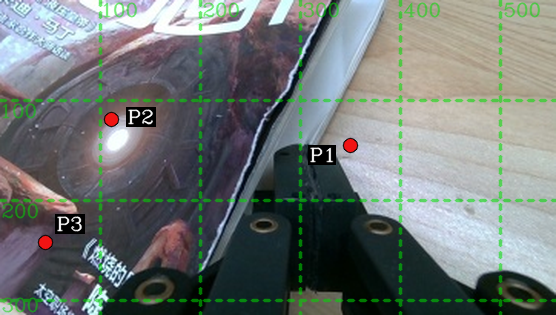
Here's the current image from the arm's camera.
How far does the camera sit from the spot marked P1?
The depth is 118 millimetres.
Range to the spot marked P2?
Around 110 millimetres.
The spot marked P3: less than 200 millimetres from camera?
yes
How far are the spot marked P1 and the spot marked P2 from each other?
Looks like 82 millimetres.
